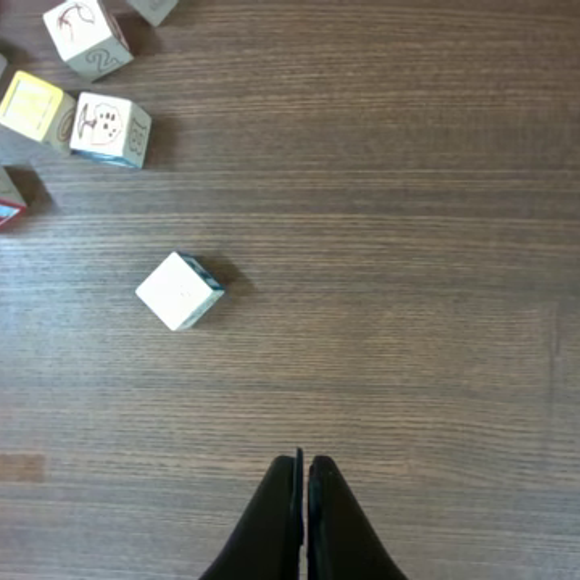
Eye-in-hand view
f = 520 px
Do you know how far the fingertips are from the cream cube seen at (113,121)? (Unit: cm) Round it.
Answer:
approx. 24 cm
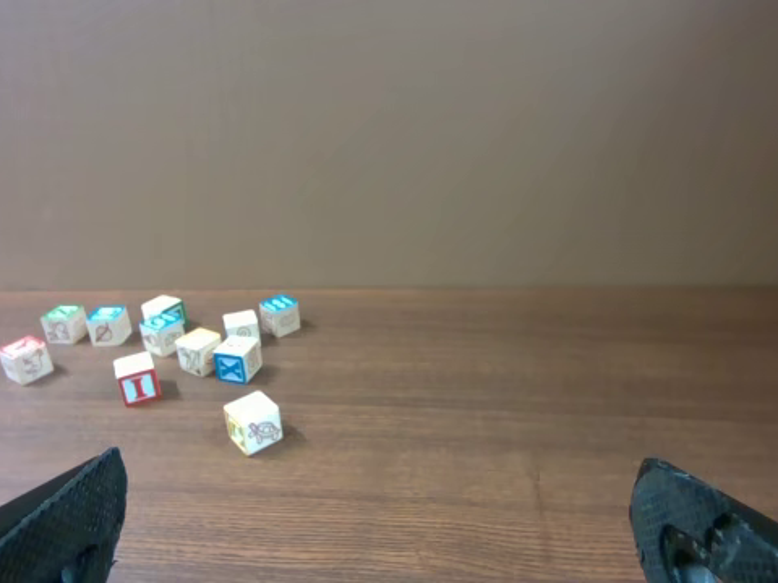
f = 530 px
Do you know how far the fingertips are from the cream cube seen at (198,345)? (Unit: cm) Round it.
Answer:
approx. 41 cm
